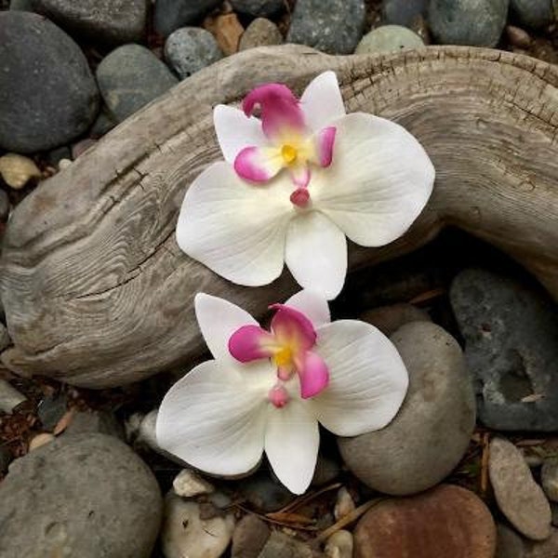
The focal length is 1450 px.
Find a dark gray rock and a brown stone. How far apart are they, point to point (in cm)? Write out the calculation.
Dark gray rock: at (419, 417), depth ≈ 53.8 cm
Brown stone: at (518, 491), depth ≈ 56.2 cm
Offset across the image ≈ 5.1 cm
Depth offset = 56.2 - 53.8 = 2.4 cm
Distance = sqrt(offset across the image^2 + depth offset^2) = sqrt(5.1^2 + 2.4^2) = 5.6 cm
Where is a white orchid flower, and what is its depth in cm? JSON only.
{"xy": [301, 187], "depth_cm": 52.4}
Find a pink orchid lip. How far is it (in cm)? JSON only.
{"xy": [284, 352], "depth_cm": 52.7}
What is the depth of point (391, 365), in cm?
53.1
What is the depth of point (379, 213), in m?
0.53
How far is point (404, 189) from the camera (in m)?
0.52
